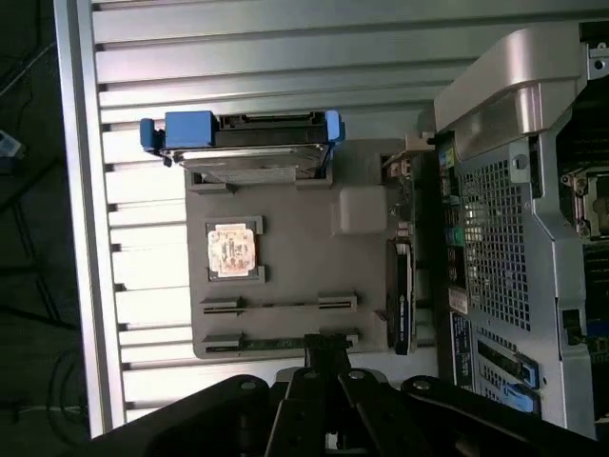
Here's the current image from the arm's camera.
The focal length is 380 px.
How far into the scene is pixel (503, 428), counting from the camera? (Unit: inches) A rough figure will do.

Estimated at 3 inches.

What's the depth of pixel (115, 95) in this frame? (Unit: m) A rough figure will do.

Somewhere near 0.37 meters.

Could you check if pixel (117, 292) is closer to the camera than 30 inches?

yes

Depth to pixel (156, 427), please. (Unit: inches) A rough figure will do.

It's about 3 inches away.

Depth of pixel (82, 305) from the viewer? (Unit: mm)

Maybe 366 millimeters.

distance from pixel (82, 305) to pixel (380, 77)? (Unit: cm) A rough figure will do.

The distance is about 37 centimeters.

